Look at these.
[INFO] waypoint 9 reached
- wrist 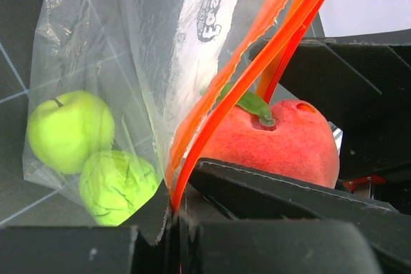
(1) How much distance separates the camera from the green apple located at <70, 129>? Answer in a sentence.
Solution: Measured from the camera, the green apple located at <70, 129> is 11.4 inches away.
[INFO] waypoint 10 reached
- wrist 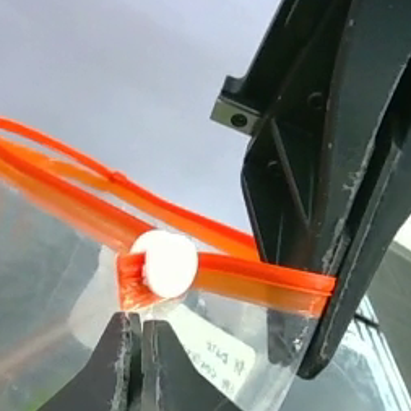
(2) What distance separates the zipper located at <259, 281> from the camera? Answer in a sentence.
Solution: From the lens, the zipper located at <259, 281> is about 6.6 inches away.
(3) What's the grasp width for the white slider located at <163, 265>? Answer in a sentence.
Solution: A gripper closing on the white slider located at <163, 265> needs an opening of about 0.7 inches.
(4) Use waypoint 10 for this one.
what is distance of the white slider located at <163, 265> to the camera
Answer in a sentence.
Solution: The white slider located at <163, 265> sits 6.1 inches from the camera.
